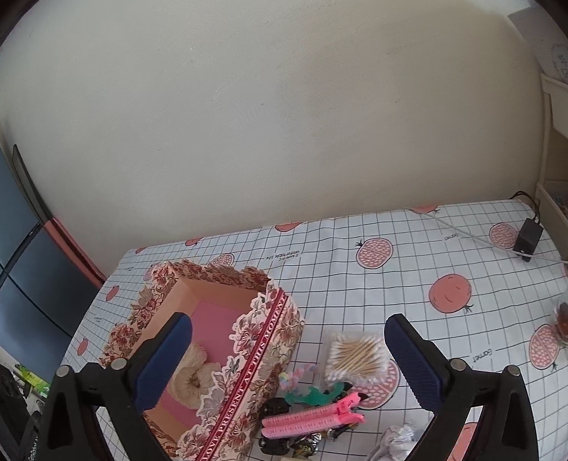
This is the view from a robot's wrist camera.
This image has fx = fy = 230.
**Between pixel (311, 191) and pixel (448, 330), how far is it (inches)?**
15.8 inches

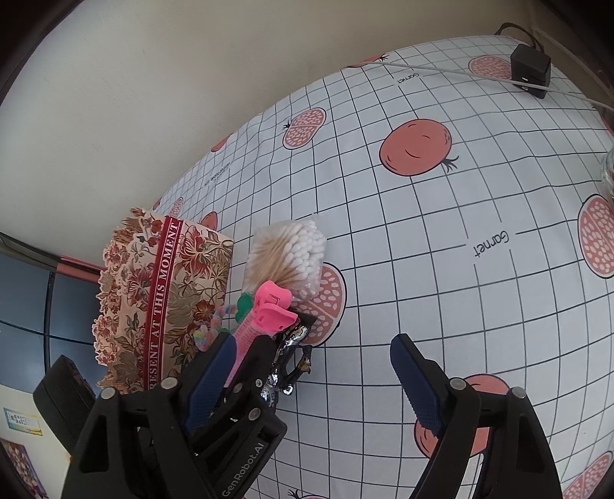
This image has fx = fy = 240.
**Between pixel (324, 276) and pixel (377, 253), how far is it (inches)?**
1.9 inches

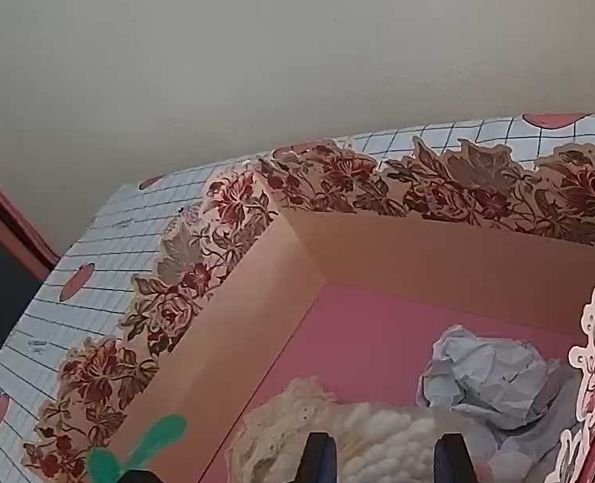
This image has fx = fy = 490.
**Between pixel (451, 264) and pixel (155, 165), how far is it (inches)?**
28.4 inches

